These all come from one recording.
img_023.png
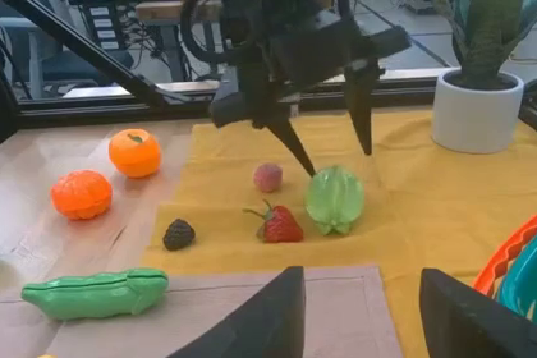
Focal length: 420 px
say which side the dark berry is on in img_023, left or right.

left

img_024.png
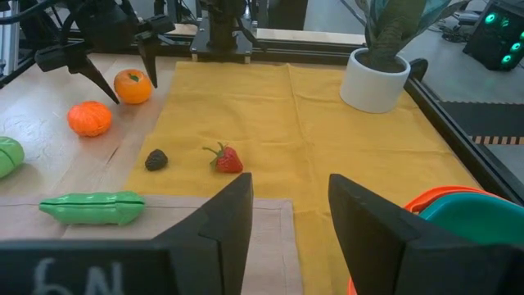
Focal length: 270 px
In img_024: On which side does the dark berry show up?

left

